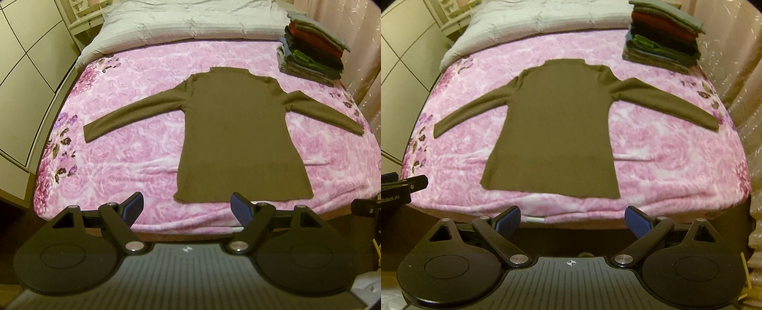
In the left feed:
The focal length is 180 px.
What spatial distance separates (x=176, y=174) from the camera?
484mm

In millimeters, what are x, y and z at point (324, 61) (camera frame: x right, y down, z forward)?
(603, -404, 525)

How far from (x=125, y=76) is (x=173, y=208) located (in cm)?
65.2

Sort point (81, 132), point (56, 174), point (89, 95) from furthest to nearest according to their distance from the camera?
point (89, 95), point (81, 132), point (56, 174)

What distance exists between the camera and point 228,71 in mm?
693

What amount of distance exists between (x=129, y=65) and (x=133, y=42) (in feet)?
0.652

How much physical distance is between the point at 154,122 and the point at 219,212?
365 millimetres

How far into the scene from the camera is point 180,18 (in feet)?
2.628

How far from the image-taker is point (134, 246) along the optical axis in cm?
6.0

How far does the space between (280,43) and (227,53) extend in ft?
1.312

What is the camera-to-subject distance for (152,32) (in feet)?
2.669

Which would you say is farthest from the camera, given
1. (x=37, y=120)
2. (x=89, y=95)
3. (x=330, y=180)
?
(x=37, y=120)

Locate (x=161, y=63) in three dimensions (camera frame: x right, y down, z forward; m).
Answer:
(-0.123, -0.435, 0.779)

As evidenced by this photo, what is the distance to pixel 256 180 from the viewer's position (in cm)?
45.1

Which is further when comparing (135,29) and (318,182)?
(135,29)

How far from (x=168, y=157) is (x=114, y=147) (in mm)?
194

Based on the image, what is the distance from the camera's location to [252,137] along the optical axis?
52.3 cm

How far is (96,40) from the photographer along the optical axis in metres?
0.896

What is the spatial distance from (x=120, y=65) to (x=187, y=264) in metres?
0.988

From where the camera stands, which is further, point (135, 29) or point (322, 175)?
point (135, 29)

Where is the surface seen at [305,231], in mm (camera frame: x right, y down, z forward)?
(52, 35, 61)

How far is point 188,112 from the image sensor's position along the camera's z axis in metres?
0.598

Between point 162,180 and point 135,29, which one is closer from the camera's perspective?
point 162,180
